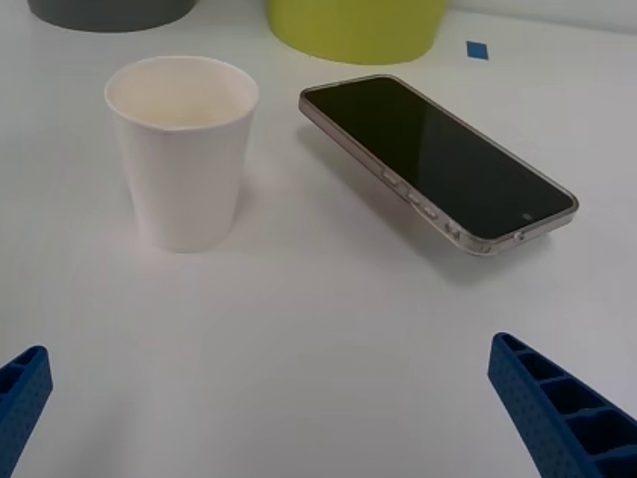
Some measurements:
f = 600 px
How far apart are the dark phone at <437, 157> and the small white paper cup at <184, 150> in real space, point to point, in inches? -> About 5.9 in
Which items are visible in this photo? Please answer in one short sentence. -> A white cup, a smartphone, the lower parts of a yellow-green object and a dark gray object, a small blue square, and two blue gripper fingers are visible.
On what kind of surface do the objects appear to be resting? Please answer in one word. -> Table
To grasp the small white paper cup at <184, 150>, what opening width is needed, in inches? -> About 2.3 in
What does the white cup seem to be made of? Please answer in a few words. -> It seems to be paper.
